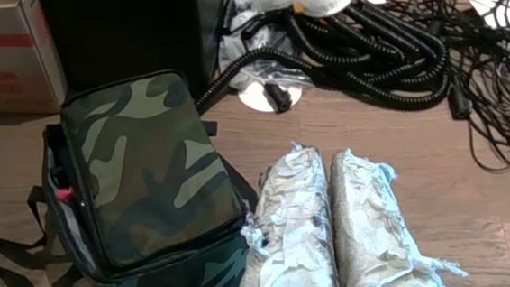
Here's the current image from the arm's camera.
The physical width of the camouflage fabric at (151, 171) comes out to 7 inches.
